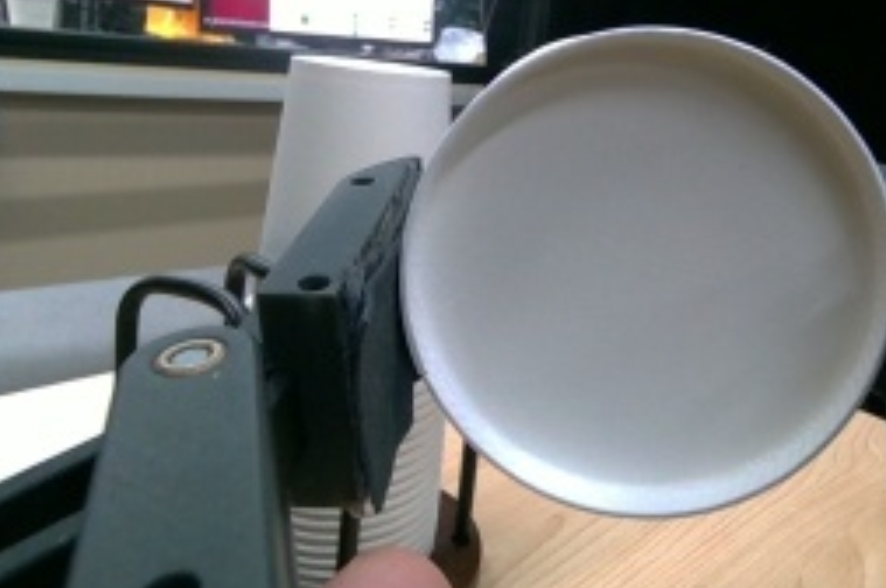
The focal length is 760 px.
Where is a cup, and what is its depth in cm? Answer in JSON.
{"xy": [649, 264], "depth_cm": 9.4}
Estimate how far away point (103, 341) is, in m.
1.811
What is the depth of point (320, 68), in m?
0.238
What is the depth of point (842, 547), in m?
0.352
